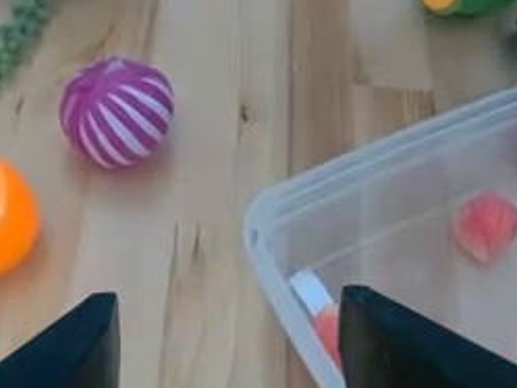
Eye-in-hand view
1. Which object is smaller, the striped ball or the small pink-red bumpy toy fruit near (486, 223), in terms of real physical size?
The small pink-red bumpy toy fruit
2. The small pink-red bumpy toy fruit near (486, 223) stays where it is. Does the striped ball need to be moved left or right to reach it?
Right
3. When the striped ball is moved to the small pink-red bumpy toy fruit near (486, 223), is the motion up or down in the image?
Down
